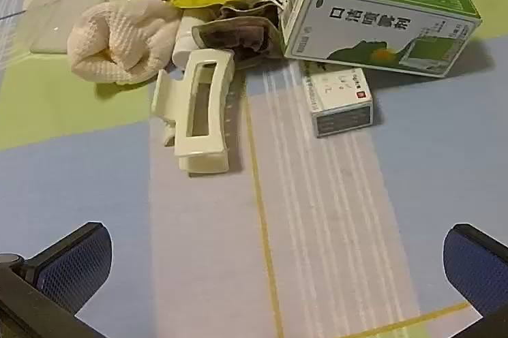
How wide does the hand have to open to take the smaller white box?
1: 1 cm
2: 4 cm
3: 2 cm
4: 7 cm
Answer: 2
